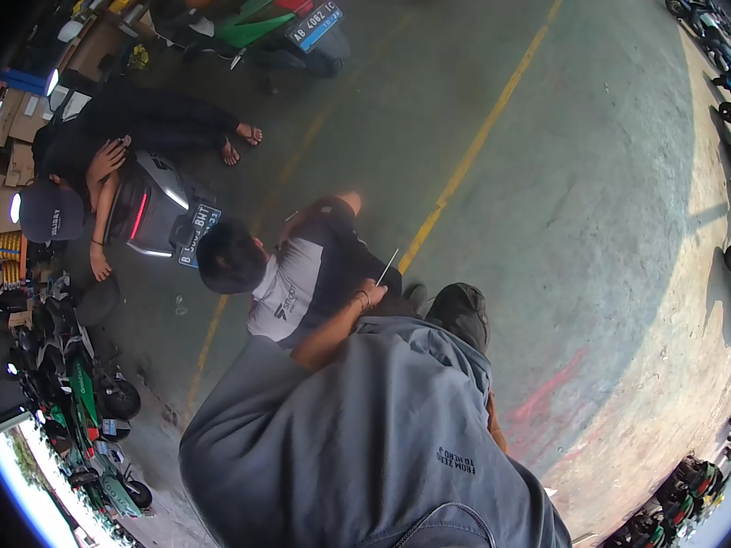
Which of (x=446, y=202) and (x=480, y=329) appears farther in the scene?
(x=446, y=202)

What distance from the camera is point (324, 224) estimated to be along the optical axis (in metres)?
0.867

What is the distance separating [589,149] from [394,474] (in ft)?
6.464

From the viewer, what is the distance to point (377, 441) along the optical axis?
0.649ft

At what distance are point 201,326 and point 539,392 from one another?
2260 millimetres

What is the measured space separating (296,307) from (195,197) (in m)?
0.797

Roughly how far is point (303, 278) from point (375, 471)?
0.705 m

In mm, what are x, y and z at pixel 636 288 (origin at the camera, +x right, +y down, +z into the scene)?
(1894, 107, 1288)

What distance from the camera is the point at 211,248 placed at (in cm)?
69.6

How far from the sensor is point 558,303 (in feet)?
4.483

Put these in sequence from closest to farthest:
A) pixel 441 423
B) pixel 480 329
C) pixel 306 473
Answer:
pixel 306 473 → pixel 441 423 → pixel 480 329

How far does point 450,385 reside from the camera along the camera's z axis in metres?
0.370

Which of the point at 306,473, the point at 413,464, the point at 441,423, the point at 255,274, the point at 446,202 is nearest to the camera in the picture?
the point at 306,473

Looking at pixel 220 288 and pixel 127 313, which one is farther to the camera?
pixel 127 313

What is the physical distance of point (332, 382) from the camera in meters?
0.272

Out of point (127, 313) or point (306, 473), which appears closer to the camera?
point (306, 473)

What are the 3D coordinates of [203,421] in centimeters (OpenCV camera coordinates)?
(-14.1, 12.6, 18.9)

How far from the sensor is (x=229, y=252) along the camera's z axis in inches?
27.92

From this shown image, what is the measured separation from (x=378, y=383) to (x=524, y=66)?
1915 mm

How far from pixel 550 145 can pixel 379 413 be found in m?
1.714

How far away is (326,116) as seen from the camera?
138.9 centimetres

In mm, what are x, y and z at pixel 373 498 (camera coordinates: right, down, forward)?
(2, 152, 146)

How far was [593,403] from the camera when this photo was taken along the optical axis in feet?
4.472
